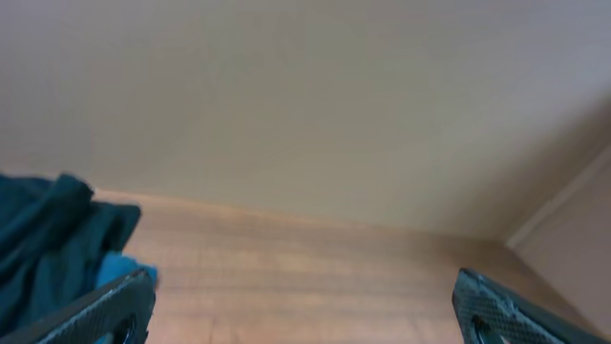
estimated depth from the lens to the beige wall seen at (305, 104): 601 millimetres
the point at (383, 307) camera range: 595 millimetres
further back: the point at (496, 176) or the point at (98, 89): The point at (496, 176)
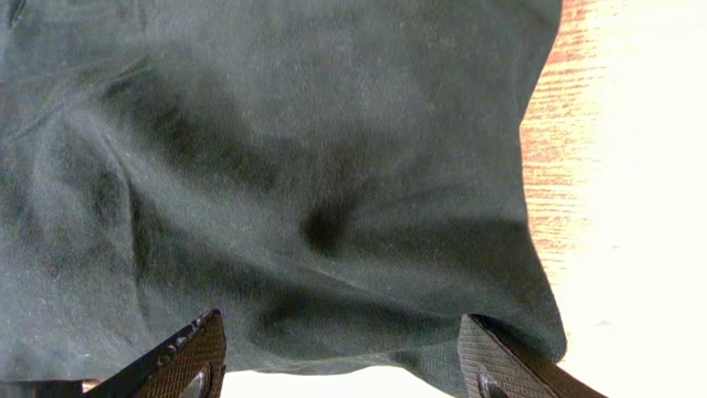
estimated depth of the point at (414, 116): 136 millimetres
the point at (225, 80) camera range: 164 millimetres
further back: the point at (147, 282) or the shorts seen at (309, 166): The point at (147, 282)
